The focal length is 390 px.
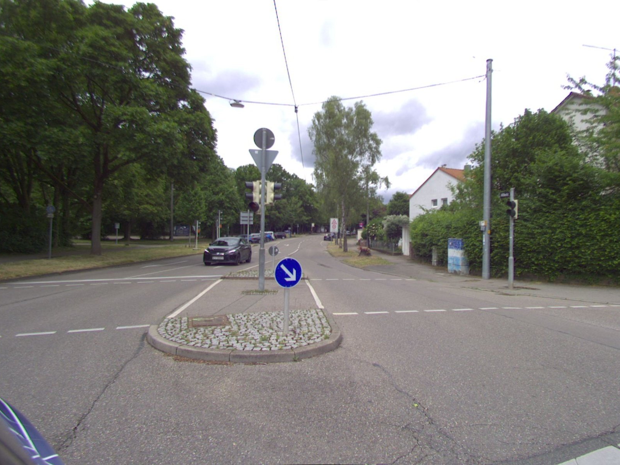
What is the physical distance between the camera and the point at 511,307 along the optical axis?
30.8ft

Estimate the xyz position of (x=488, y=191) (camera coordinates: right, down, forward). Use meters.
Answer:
(8.78, -1.98, 18.69)

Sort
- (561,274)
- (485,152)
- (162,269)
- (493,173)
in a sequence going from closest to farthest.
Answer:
(561,274) → (485,152) → (493,173) → (162,269)

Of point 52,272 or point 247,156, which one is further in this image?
point 52,272

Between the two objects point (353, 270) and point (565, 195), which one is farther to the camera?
point (353, 270)

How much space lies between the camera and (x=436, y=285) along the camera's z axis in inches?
585

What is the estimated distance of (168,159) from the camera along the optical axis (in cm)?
1858

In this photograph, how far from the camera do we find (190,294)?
11.1 m

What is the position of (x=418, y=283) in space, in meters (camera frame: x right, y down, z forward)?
(4.51, 2.04, 15.86)

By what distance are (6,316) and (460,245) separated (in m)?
16.4

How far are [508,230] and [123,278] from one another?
635 inches

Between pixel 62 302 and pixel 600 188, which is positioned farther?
pixel 600 188

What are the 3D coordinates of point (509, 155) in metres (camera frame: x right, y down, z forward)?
(8.57, -3.19, 16.23)

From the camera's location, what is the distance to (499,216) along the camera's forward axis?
16629mm

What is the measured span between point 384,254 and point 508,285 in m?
21.8

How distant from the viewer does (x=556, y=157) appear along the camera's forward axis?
14.3 metres

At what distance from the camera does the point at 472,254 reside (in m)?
17.4

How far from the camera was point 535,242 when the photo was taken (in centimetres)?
1446

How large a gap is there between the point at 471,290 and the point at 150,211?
3852 centimetres

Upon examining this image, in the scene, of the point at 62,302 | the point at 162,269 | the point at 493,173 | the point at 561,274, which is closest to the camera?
the point at 62,302

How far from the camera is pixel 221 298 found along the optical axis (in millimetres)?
10397

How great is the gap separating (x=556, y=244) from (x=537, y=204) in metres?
1.62

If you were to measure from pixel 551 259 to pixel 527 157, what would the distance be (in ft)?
14.5
